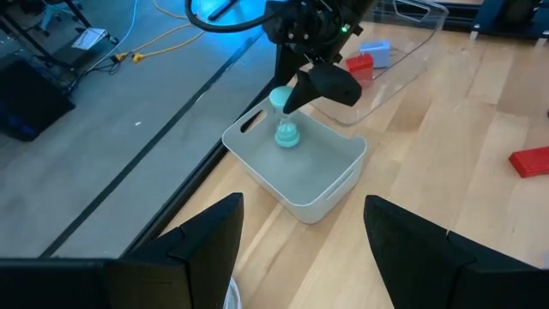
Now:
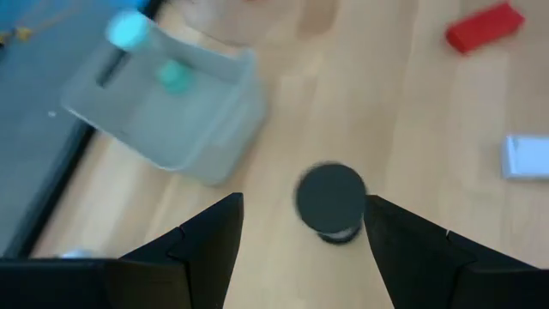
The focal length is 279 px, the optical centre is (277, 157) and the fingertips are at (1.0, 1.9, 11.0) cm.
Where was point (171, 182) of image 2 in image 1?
[273, 212]
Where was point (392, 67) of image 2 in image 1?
[461, 172]
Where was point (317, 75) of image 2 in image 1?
[401, 162]
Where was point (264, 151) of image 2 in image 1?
[351, 207]
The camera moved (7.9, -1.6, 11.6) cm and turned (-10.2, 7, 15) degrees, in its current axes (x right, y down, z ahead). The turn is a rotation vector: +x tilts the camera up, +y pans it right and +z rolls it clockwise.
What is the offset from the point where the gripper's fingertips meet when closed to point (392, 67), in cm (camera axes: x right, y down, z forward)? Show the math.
Match in image 1: (461, 172)
Lens distortion: small, but the point shifts too little to triangulate reliably
Estimated depth ≈ 31.0 cm
Right of the camera ≈ 12.9 cm
Down from the camera ≈ -10.1 cm
From the fingertips = (right, down, depth) − fingertips = (12.9, -10.1, 31.0) − (1.0, 1.9, 11.0) = (11.9, -12.0, 20.0) cm
Between the fingers? no
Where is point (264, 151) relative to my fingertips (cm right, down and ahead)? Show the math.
Match in image 1: (351, 207)
Lens distortion: small
With the camera's turn undone = (351, 207) rotated by (10.2, -7, -15) degrees = (319, 141)
Parallax in x = 319 − 264 = 55 px
Pixels from centre = 319 − 277 = 42 px
Depth = (focal length × move right − pixels from centre × move ahead) / parallax = (279 × 7.9 − 42 × 11.6) / 55 = (2204.1 − 487.2) / 55 = 1716.9 / 55 = 31.2 cm
Right of the camera = (x − centre x) × depth / focal length = (264 − 277) × 31.2 / 279 = -1.5 cm
Down from the camera = (y − centre y) × depth / focal length = (151 − 157) × 31.2 / 279 = -0.7 cm
From the fingertips = (right, down, depth) − fingertips = (-1.5, -0.7, 31.2) − (1.0, 1.9, 11.0) = (-2.5, -2.6, 20.2) cm
Between the fingers? no
